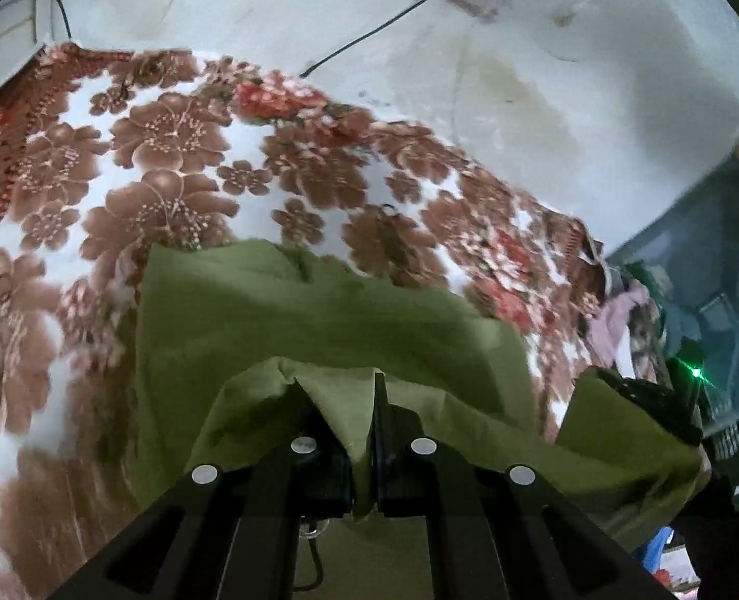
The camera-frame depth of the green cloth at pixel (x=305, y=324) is 32.5 centimeters.
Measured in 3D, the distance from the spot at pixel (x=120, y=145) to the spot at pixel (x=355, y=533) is 59.5 centimeters.
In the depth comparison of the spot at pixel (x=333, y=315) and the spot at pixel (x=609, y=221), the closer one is the spot at pixel (x=333, y=315).
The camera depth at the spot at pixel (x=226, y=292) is 30.2 centimeters.
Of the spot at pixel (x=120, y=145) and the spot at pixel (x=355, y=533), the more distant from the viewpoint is the spot at pixel (x=120, y=145).
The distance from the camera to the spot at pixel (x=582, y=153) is 72.2 centimeters.
